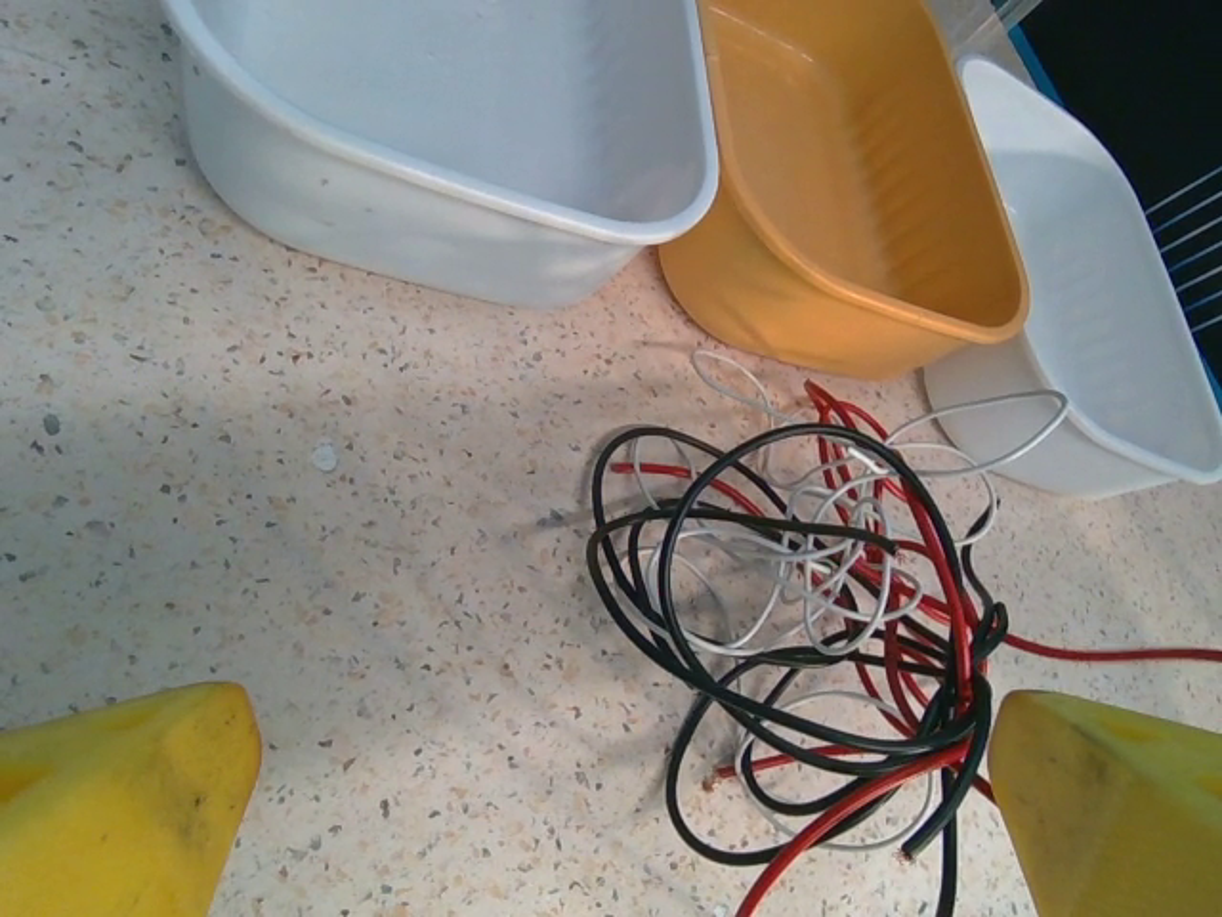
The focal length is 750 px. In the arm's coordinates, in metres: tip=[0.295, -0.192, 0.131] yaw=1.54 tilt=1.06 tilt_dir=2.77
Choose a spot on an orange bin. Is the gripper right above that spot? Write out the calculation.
Orange bin: at (860, 172)
Where the gripper would land: (377, 785)
Gap right in the picture ≈ 0.203 m
Gap up in the picture ≈ 0.311 m
Picture right, in the arm's axes = (cos(yaw), sin(yaw)) = (cos(1.54), sin(1.54)) = (0.031, 1.000)
Picture up, in the arm's axes = (-sin(yaw), cos(yaw)) = (-1.000, 0.031)
Move = gap right * picture right + gap up * picture up = 0.203 * (0.031, 1.000) + 0.311 * (-1.000, 0.031) = (-0.305, 0.213) m
New position = tip + move = (0.295, -0.192) + (-0.305, 0.213) = (-0.010, 0.021) m
Distance to move = sqrt((-0.305)^2 + 0.213^2) = 0.372 m
Lined up (within 0.02 m)? 0.372 >= 0.02, so no
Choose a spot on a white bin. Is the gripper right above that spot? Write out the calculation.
White bin: at (440, 115)
Where the gripper would land: (377, 785)
Gap right in the picture ≈ -0.016 m (measured parallel to the ground, though from here the point appears right of the landing spot)
Gap up in the picture ≈ 0.229 m
Picture right, in the arm's axes = (cos(yaw), sin(yaw)) = (cos(1.54), sin(1.54)) = (0.031, 1.000)
Picture up, in the arm's axes = (-sin(yaw), cos(yaw)) = (-1.000, 0.031)
Move = gap right * picture right + gap up * picture up = -0.016 * (0.031, 1.000) + 0.229 * (-1.000, 0.031) = (-0.229, -0.009) m
New position = tip + move = (0.295, -0.192) + (-0.229, -0.009) = (0.066, -0.201) m
Distance to move = sqrt((-0.229)^2 + (-0.009)^2) = 0.229 m
Lined up (within 0.02 m)? 0.229 >= 0.02, so no
